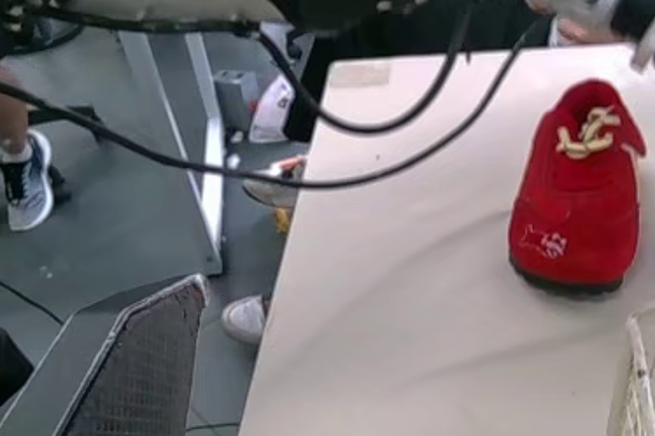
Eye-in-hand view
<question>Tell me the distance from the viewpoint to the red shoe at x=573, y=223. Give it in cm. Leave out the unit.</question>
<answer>38.1</answer>
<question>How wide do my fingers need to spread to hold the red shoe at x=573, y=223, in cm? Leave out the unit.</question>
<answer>6.6</answer>
